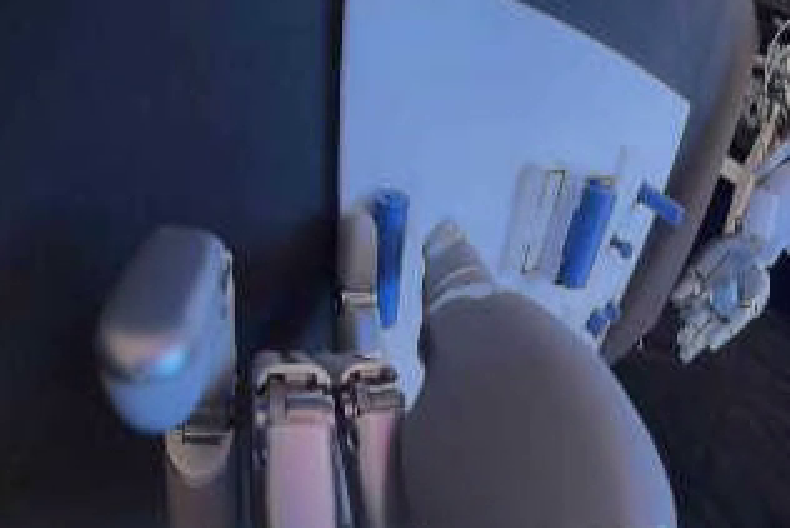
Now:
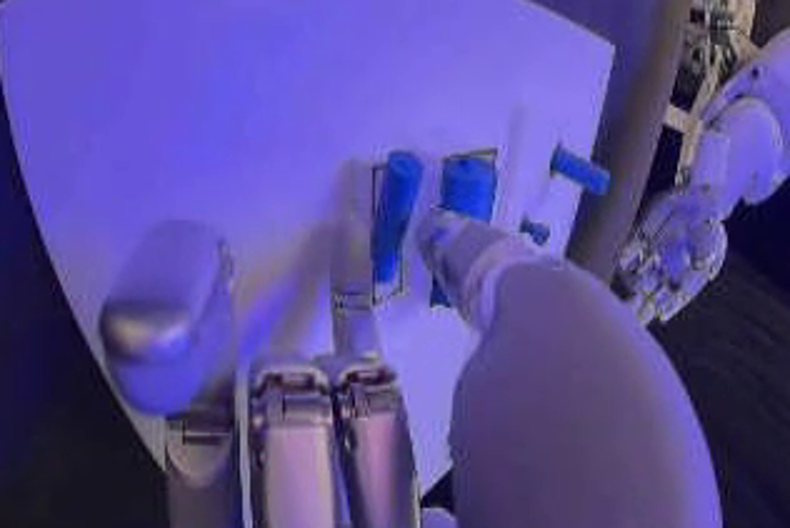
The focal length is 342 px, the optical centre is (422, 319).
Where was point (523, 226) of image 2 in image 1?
[613, 241]
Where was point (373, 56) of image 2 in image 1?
[549, 88]
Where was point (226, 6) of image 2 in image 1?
[480, 26]
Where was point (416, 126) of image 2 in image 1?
[563, 144]
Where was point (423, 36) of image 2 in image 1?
[577, 80]
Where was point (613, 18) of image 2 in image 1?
[685, 75]
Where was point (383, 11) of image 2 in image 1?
[559, 58]
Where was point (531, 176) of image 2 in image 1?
[624, 199]
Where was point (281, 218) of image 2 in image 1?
[480, 188]
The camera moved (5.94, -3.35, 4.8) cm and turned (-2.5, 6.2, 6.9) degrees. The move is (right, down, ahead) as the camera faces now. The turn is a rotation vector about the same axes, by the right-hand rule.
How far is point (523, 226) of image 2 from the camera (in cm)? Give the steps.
Match in image 1: (613, 241)
Lens distortion: too large to triangulate
Depth by eye ≈ 25.1 cm
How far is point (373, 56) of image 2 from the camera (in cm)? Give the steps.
Match in image 1: (549, 88)
Lens distortion: too large to triangulate
Depth by eye ≈ 12.1 cm
